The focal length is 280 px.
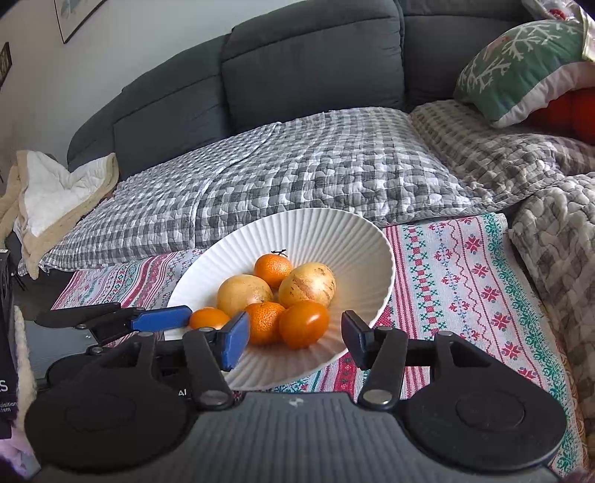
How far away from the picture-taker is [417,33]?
52.6 cm

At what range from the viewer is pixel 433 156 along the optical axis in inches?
14.09

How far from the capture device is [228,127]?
2.790 feet

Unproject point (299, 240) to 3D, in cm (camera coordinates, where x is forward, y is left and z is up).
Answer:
(29.6, -0.4, 1.2)

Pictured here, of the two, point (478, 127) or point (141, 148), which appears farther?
point (141, 148)

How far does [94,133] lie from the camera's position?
1016mm

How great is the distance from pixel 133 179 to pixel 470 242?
1.060 metres

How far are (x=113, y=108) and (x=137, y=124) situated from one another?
26.8cm

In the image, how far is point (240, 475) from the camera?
0.112ft

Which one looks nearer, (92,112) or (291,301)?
(291,301)

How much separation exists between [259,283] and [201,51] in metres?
1.012

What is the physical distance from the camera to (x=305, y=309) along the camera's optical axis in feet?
0.608

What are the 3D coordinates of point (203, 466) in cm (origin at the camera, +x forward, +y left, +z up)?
(3.6, 1.6, -3.7)

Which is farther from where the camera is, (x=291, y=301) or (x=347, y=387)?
(x=291, y=301)

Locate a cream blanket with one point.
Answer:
(48, 193)

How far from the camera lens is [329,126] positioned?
1.907 ft

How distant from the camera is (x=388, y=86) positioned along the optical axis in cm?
61.6

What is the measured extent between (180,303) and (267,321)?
0.114 metres

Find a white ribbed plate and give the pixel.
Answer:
[357,252]
